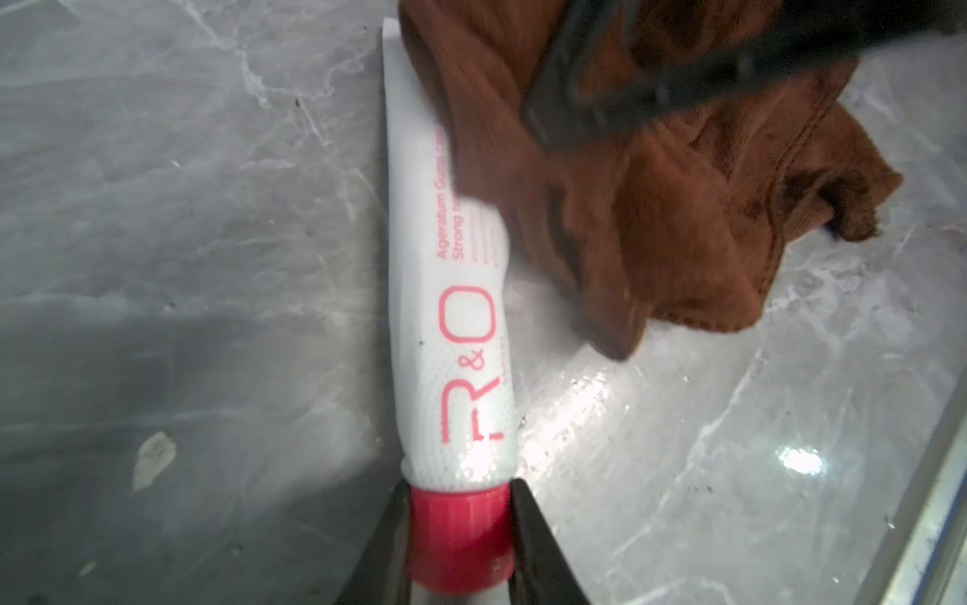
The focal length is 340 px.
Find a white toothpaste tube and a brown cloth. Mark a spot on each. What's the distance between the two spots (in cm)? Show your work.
White toothpaste tube: at (448, 232), depth ~ 9.5 cm
Brown cloth: at (660, 217), depth ~ 10.1 cm
Difference across the image ~ 6.3 cm
Depth difference = 10.1 - 9.5 = 0.6 cm
Distance = sqrt(difference across the image**2 + depth difference**2) = sqrt(6.3**2 + 0.6**2) = 6.3 cm
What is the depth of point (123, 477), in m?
0.09
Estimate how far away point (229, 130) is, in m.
0.11
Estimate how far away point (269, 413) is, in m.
0.10
